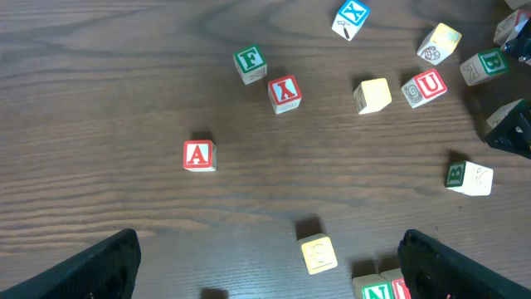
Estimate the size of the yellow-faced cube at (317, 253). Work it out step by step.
Actual span ≈ 3.2 cm
Edges: (303, 258), (333, 248)
Span in pixels = sqrt((333 - 303)^2 + (258 - 248)^2) = 32 px
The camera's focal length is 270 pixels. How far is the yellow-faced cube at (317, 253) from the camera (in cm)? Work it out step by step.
Depth = focal length * actual span / span in pixels = 270 * 3.2 / 32 = 27.0 cm
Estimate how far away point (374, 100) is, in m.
0.299
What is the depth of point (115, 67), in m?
0.336
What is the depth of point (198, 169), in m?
0.297
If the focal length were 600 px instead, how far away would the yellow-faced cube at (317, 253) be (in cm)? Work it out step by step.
Depth = focal length * actual span / span in pixels = 600 * 3.2 / 32 = 60.0 cm
